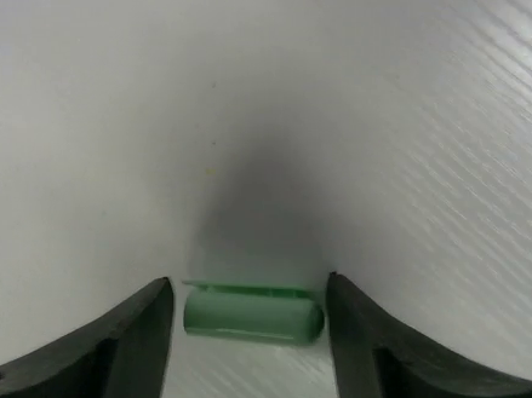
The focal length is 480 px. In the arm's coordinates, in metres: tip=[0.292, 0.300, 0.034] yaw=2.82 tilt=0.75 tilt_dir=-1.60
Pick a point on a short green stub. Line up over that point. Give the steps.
Short green stub: at (252, 313)
Going straight down, the gripper lands at: (249, 285)
Gap right in the image ≈ 0.003 m
Gap up in the image ≈ -0.005 m
Image right, in the arm's axes = (cos(yaw), sin(yaw)) = (cos(2.82), sin(2.82)) = (-0.949, 0.316)
Image up, in the arm's axes = (-sin(yaw), cos(yaw)) = (-0.316, -0.949)
Move = gap right × image right + gap up × image up = 0.003 × (-0.949, 0.316) + (-0.005) × (-0.316, -0.949) = (-0.001, 0.006) m
New position = tip + move = (0.292, 0.300) + (-0.001, 0.006) = (0.291, 0.306) m
Length of the move = √((-0.001)² + 0.006²) = 0.006 m
Lined up to begin with (within 0.02 m)? 0.006 < 0.02, so yes
